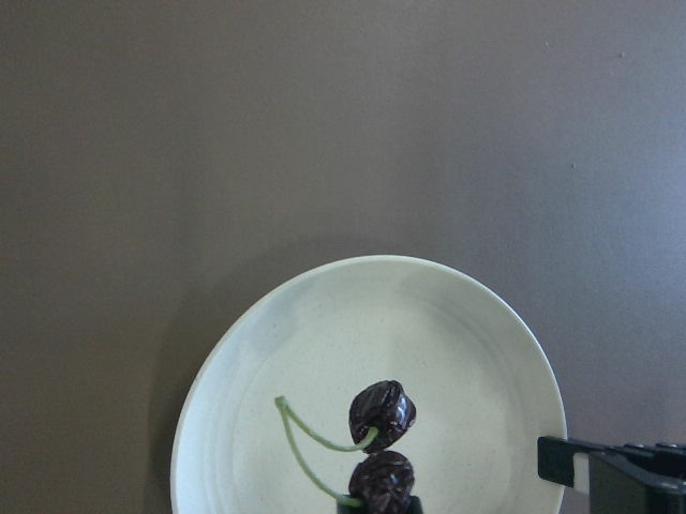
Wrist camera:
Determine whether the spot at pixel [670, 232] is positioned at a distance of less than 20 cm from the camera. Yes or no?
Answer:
No
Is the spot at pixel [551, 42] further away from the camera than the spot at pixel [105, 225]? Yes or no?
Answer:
Yes
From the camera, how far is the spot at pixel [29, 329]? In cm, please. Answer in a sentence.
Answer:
The camera is 23.4 cm from the spot at pixel [29, 329].
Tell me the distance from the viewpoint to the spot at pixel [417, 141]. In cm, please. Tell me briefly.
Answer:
29.5 cm or so.
